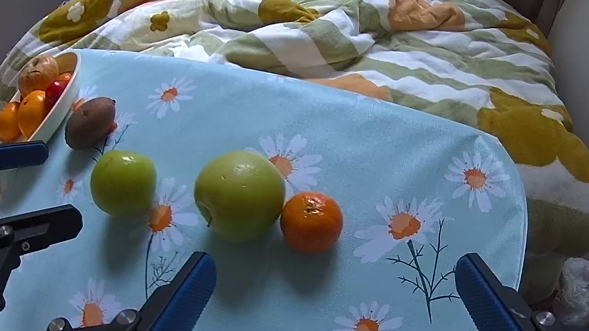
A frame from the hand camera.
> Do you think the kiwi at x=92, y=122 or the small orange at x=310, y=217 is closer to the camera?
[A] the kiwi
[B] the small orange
B
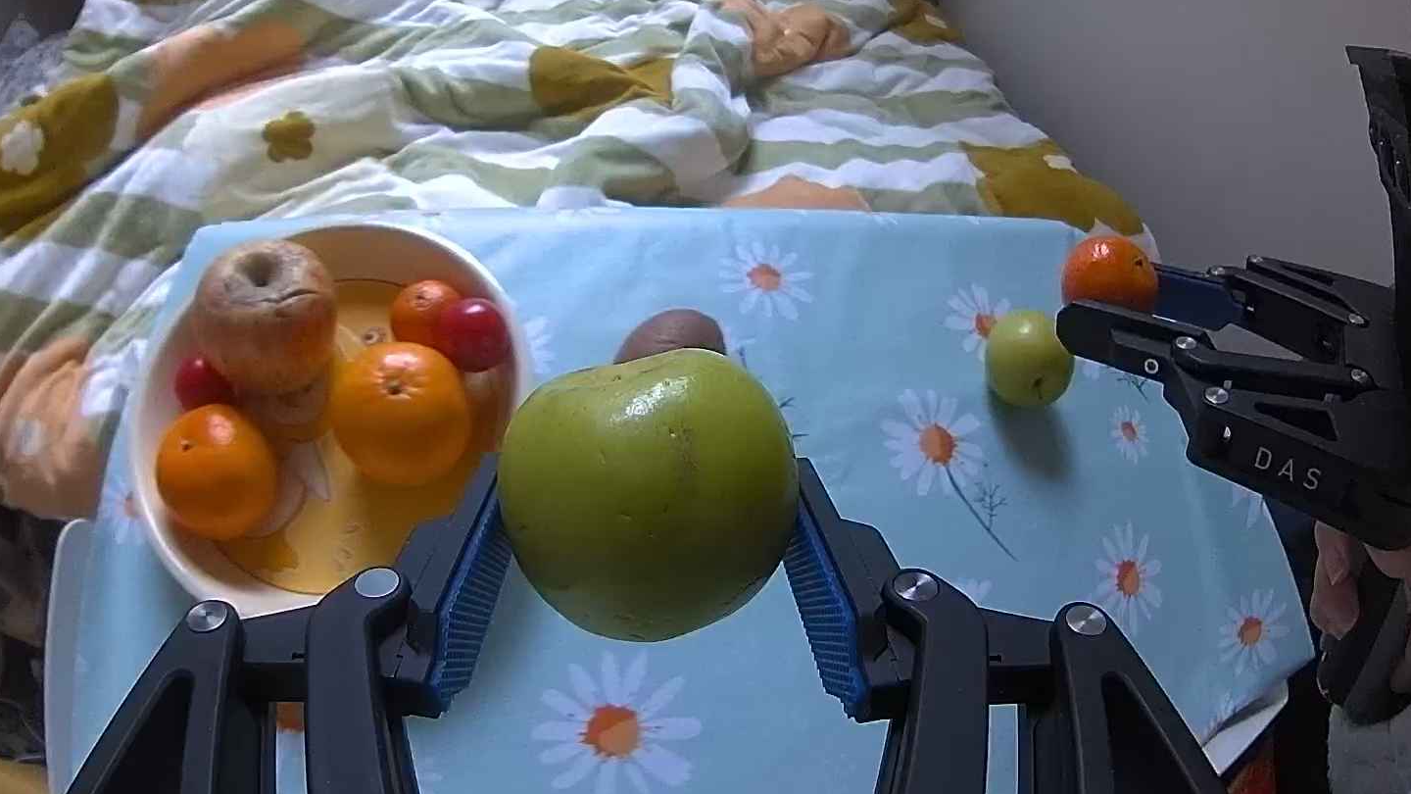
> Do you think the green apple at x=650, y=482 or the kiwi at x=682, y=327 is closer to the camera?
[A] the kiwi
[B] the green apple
B
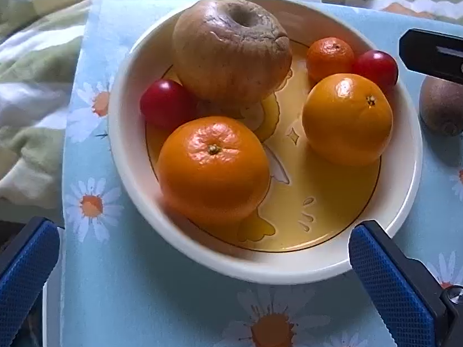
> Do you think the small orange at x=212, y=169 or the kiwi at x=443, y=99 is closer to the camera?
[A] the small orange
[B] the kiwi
A
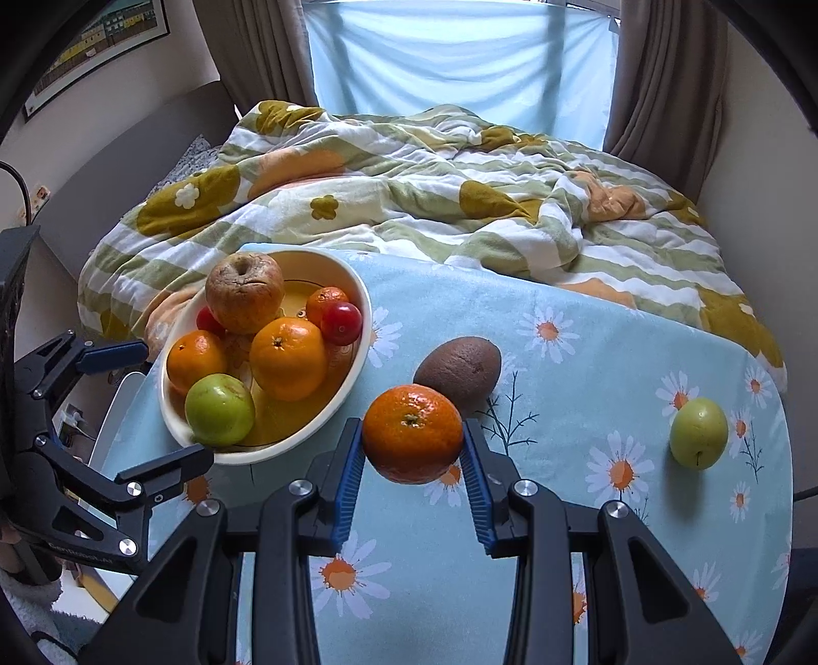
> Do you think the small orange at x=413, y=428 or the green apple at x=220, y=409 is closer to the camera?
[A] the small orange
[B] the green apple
A
